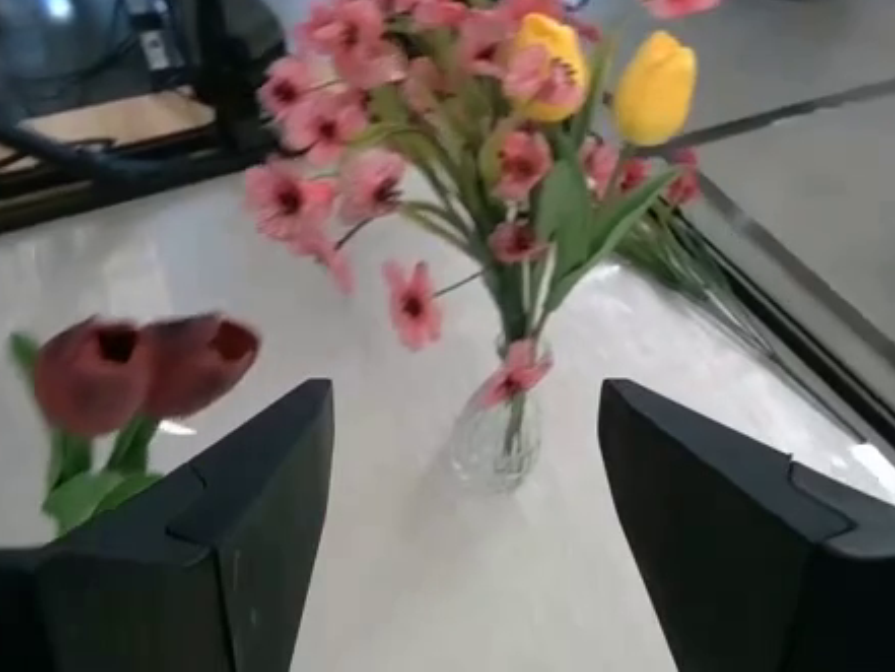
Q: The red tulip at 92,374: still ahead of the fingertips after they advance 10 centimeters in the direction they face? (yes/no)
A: no
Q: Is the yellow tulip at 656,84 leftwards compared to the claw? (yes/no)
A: no
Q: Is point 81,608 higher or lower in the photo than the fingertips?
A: lower
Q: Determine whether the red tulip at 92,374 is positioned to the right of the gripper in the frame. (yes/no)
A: no
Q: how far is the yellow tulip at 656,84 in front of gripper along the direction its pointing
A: 209 millimeters
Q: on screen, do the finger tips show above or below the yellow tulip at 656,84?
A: below
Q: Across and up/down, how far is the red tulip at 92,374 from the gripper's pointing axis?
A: 101 millimeters left; 26 millimeters down
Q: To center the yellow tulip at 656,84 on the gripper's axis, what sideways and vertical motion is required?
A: 92 millimeters right; 44 millimeters up
